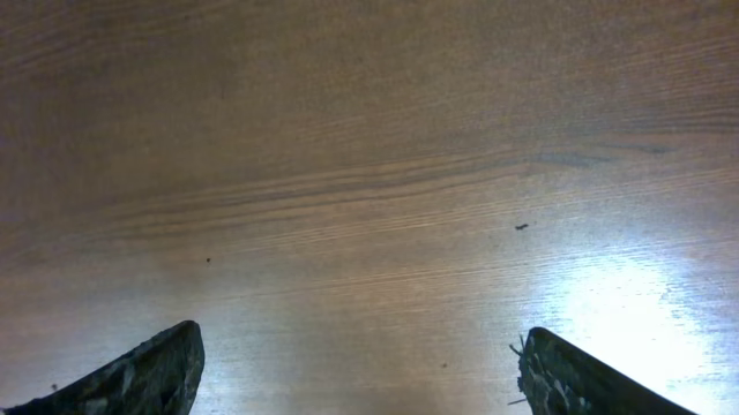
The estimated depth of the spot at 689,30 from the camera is 0.257 meters.
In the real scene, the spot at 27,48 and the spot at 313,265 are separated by 0.321 meters, point to point.
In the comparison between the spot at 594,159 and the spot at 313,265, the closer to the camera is the spot at 594,159.
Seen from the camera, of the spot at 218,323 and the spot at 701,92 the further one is the spot at 218,323.
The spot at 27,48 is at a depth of 0.332 meters.
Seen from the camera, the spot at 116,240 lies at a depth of 0.361 meters.
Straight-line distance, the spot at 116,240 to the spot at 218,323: 0.128 meters.
